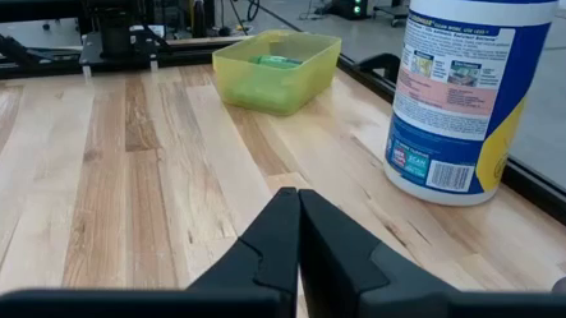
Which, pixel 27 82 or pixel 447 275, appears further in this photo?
pixel 27 82

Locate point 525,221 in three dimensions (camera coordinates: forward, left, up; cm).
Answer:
(37.7, -21.1, -5.4)

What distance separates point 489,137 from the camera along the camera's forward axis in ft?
1.17

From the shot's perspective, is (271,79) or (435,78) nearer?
(435,78)

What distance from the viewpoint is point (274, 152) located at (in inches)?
18.27

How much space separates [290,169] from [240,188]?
2.43 inches

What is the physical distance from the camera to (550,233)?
365mm

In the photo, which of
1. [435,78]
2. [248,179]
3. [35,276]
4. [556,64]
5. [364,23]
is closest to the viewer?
[35,276]

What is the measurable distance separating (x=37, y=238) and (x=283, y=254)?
32.9cm

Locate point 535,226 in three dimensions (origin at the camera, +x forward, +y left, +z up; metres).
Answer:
(0.371, -0.216, -0.057)

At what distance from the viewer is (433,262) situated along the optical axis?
32.7 cm

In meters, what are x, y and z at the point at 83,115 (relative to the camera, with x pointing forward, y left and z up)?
(0.530, 0.263, 0.057)

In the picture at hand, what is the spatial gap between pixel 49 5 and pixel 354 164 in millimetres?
938

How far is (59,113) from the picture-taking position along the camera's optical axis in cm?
53.5

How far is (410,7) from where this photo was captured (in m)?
0.36

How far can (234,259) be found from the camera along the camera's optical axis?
0.07 m

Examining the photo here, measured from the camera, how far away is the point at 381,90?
0.63 m

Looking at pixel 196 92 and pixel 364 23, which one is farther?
pixel 364 23

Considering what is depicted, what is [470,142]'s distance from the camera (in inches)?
14.05

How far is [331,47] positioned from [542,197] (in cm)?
31.7

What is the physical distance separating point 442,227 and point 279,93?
0.838 ft

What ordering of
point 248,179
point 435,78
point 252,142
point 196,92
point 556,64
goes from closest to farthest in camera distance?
point 435,78, point 248,179, point 252,142, point 196,92, point 556,64

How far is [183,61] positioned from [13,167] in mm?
377
